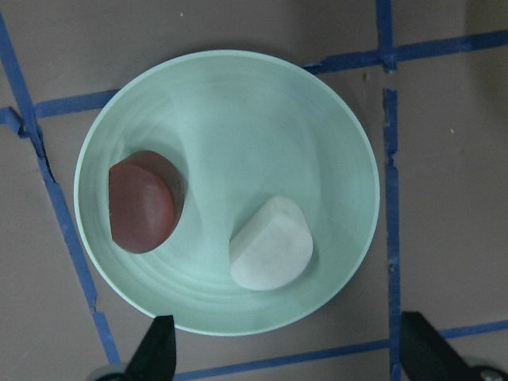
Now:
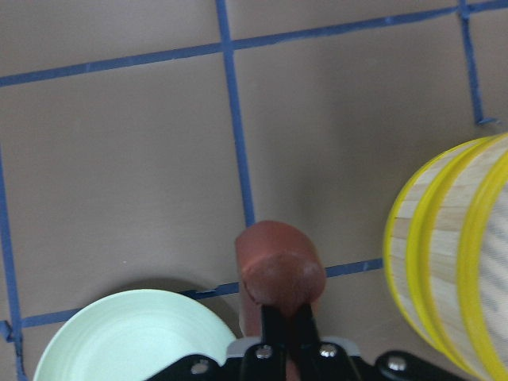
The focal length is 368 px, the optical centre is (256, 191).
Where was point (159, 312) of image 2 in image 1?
[243, 94]
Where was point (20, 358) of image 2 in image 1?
[44, 160]
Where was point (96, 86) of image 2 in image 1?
out of view
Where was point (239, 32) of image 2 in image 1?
out of view
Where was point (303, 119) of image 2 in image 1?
out of view
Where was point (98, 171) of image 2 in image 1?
out of view
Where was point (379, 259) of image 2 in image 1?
out of view
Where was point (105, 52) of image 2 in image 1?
out of view
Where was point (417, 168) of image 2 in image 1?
out of view
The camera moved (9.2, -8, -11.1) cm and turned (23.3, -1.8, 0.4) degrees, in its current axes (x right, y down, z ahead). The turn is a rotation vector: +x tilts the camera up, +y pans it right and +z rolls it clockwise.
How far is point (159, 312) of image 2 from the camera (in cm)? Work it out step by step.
Match in image 1: (243, 94)
Lens distortion: small
Without the rotation = (243, 94) rotated by (-23.3, 1.8, -0.4) degrees = (255, 246)
Shift in x = 255 - 159 = 96 px
Pixels from centre = 255 - 256 = -1 px
Depth = (focal length × move right - pixels from centre × move ahead) / shift = (368 × 9.2 - (-1) × (-11.1)) / 96 = (3385.6 - 11.1) / 96 = 3374.5 / 96 = 35.2 cm
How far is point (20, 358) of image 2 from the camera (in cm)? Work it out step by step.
Match in image 1: (44, 160)
Lens distortion: small
Without the rotation = (44, 160) rotated by (-23.3, 1.8, -0.4) degrees = (49, 315)
Shift in y = 315 - 358 = -43 px
Pixels from centre = 315 - 191 = 124 px
Depth = (focal length × move down - pixels from centre × move ahead) / shift = (368 × (-8) - 124 × (-11.1)) / (-43) = (-2944 - (-1376.4)) / (-43) = -1567.6 / (-43) = 36.5 cm
